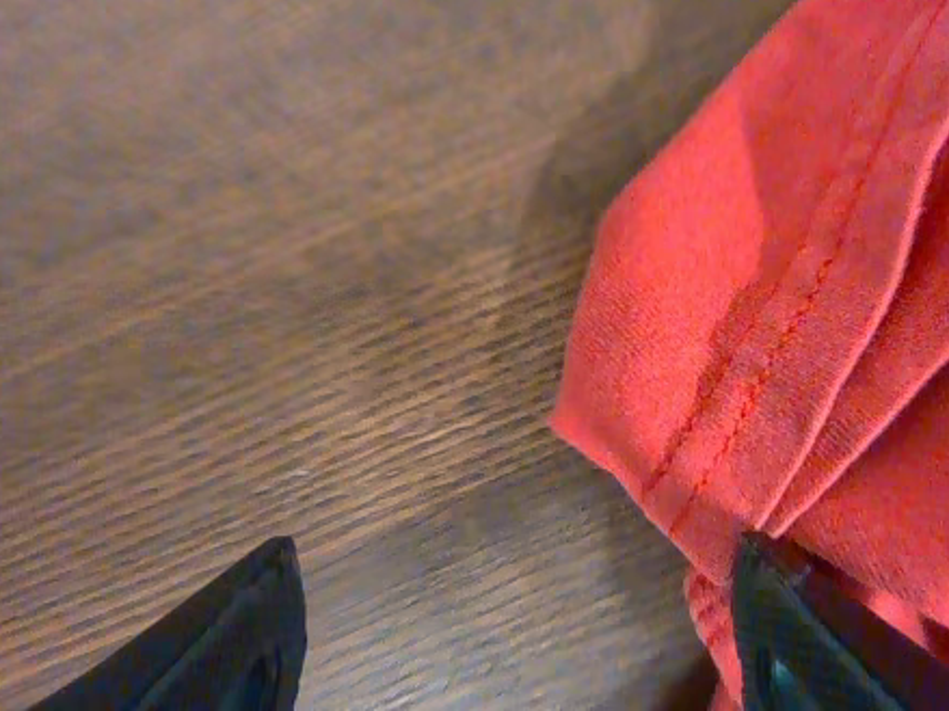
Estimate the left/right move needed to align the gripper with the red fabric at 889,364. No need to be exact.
It's 5 centimetres right.
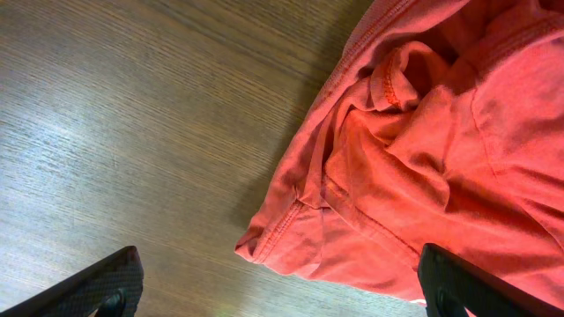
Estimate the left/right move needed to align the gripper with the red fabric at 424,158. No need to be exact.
It's 9 centimetres right.
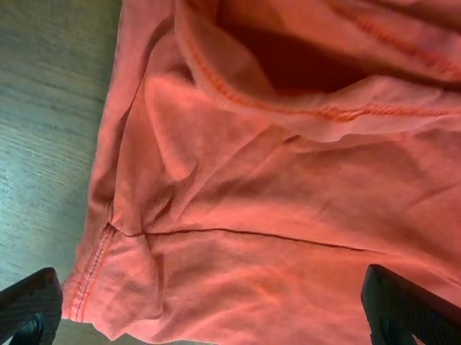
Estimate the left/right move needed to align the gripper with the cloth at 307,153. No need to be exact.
It's 5 centimetres right.
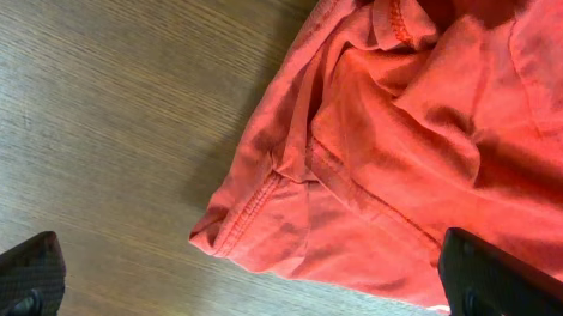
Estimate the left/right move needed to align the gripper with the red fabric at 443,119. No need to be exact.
It's 9 centimetres right.
